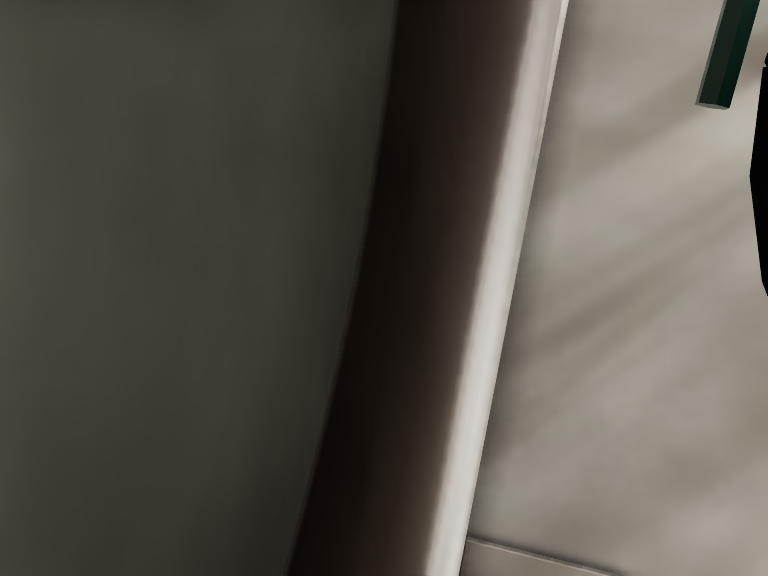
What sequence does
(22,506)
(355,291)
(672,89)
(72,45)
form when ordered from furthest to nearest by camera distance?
(672,89) > (22,506) > (72,45) > (355,291)

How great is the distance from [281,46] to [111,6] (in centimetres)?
21.8

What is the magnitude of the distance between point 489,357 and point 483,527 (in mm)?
867

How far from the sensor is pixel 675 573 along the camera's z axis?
3.214 feet

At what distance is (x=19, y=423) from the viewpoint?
320mm

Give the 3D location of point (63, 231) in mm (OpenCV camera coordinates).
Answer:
(-146, -26, 325)

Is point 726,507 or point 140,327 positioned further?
point 726,507

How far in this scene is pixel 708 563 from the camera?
0.968 metres

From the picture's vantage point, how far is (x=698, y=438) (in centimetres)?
94.6

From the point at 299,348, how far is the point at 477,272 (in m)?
0.665

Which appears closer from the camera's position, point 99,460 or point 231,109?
point 99,460

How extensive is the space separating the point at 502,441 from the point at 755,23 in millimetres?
622

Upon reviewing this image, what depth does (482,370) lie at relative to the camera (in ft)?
0.575

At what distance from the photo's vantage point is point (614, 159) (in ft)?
3.008

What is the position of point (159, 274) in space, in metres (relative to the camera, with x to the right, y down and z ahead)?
(-0.132, -0.008, 0.419)

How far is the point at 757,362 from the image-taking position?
91.7cm

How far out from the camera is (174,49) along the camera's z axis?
1.273 feet

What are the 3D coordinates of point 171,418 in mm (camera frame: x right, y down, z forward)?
(-140, 86, 470)

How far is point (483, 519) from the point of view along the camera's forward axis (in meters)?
1.026

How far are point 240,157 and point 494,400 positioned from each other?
2.008ft

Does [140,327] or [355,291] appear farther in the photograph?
[140,327]

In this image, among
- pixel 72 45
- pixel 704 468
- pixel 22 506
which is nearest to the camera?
pixel 72 45

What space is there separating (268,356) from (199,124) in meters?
0.263
